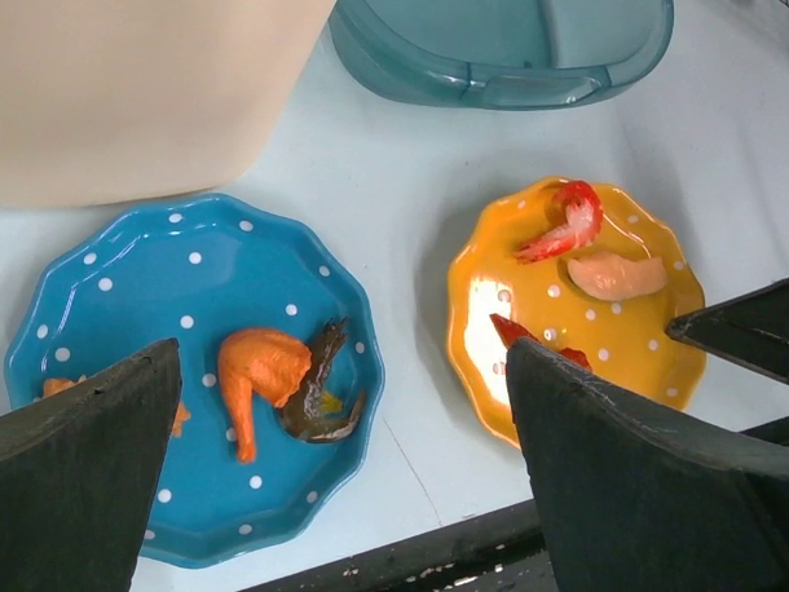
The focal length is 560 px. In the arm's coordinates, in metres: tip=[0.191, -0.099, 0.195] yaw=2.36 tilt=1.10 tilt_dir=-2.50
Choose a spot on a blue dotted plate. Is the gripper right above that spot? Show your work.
Blue dotted plate: pixel (201, 268)
Where the gripper would land: (263, 378)
Gap right in the picture ~ -0.036 m
Gap up in the picture ~ 0.064 m
Picture right, in the arm's axes = (cos(yaw), sin(yaw)) = (cos(2.36), sin(2.36)) = (-0.710, 0.704)
Picture up, in the arm's axes = (-sin(yaw), cos(yaw)) = (-0.704, -0.710)
Move = gap right * picture right + gap up * picture up = -0.036 * (-0.710, 0.704) + 0.064 * (-0.704, -0.710) = (-0.019, -0.071) m
Target = tip + move = (0.191, -0.099) + (-0.019, -0.071) = (0.172, -0.170) m
Length of the move = sqrt((-0.019)**2 + (-0.071)**2) = 0.073 m
Lined up (within 0.02 m)? 0.073 >= 0.02, so no
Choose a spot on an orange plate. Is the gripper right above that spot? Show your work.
Orange plate: pixel (532, 294)
Where the gripper would land: (263, 378)
Gap right in the picture ~ 0.188 m
Gap up in the picture ~ 0.061 m
Picture right, in the arm's axes = (cos(yaw), sin(yaw)) = (cos(2.36), sin(2.36)) = (-0.710, 0.704)
Picture up, in the arm's axes = (-sin(yaw), cos(yaw)) = (-0.704, -0.710)
Move = gap right * picture right + gap up * picture up = 0.188 * (-0.710, 0.704) + 0.061 * (-0.704, -0.710) = (-0.176, 0.089) m
Target = tip + move = (0.191, -0.099) + (-0.176, 0.089) = (0.015, -0.010) m
Length of the move = sqrt((-0.176)**2 + 0.089**2) = 0.197 m
Lined up (within 0.02 m)? 0.197 >= 0.02, so no
